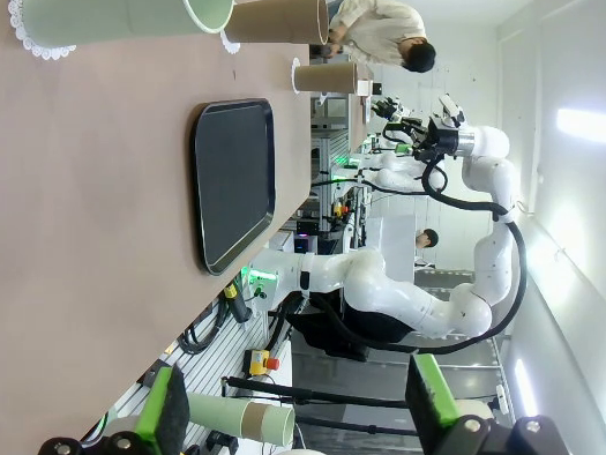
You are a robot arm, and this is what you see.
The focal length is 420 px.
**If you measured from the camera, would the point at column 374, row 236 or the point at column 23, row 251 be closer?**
The point at column 23, row 251.

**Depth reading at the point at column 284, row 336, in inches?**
Approximately 56.8 inches.

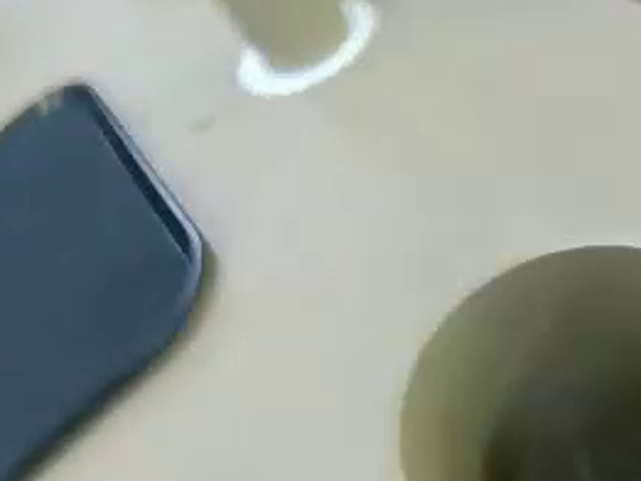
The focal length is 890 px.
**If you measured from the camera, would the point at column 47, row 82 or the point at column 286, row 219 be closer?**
The point at column 286, row 219.

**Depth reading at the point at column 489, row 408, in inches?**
Approximately 8.7 inches.

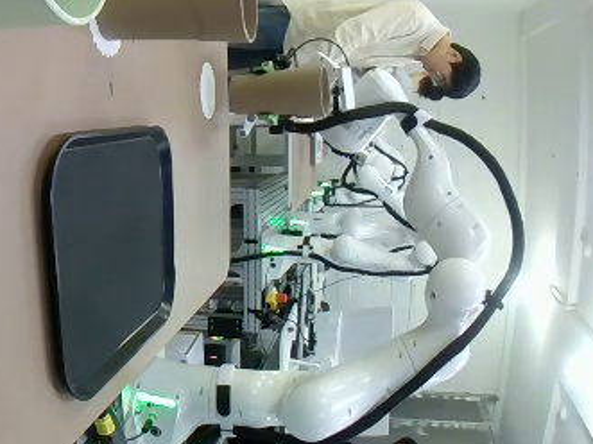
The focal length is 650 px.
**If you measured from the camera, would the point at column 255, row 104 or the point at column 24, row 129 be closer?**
The point at column 24, row 129.

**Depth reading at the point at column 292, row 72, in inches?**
Approximately 42.3 inches.

